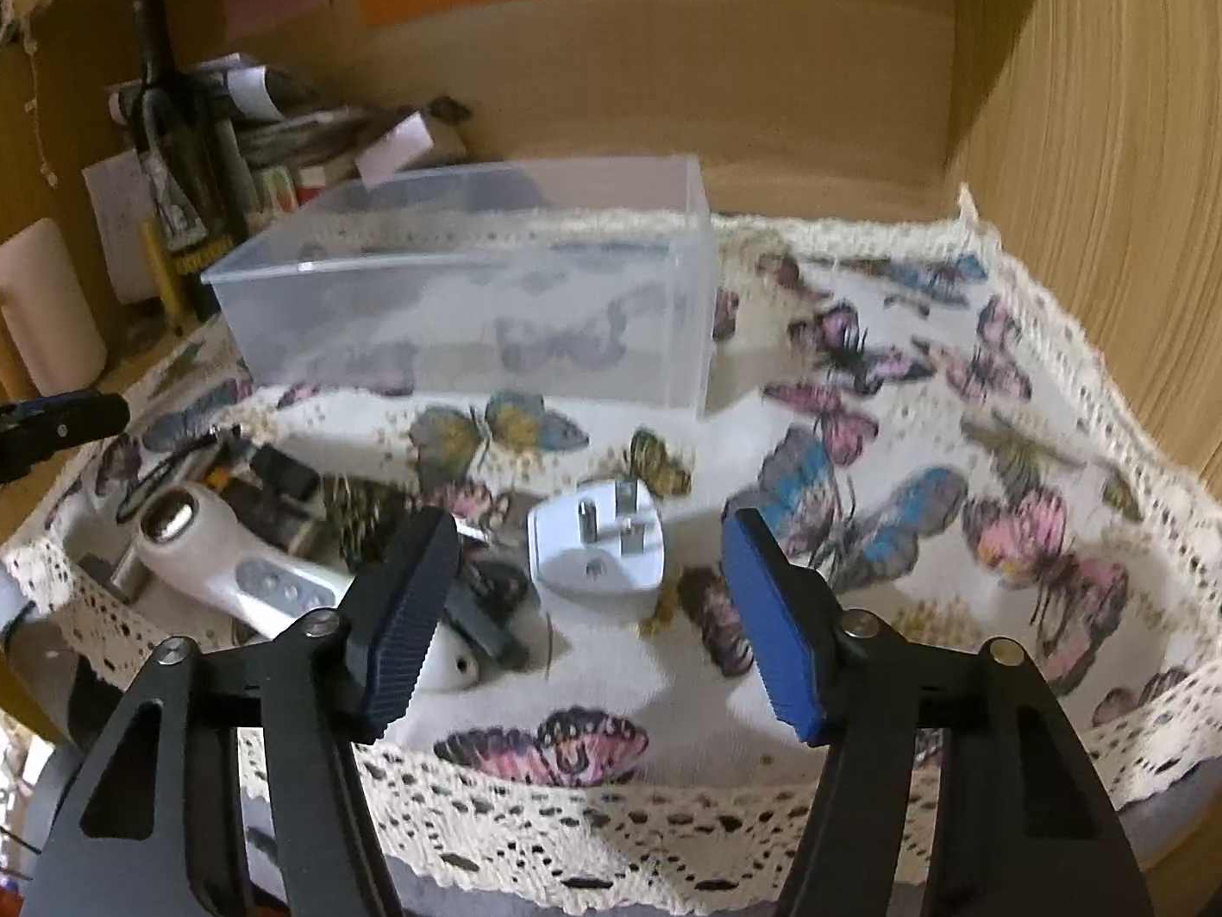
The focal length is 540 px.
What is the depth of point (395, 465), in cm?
21.3
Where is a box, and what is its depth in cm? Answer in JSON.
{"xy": [473, 283], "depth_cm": 20.7}
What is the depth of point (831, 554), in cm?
16.3
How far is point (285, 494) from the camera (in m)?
0.201
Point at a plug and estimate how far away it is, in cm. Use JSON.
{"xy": [601, 551], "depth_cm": 13.7}
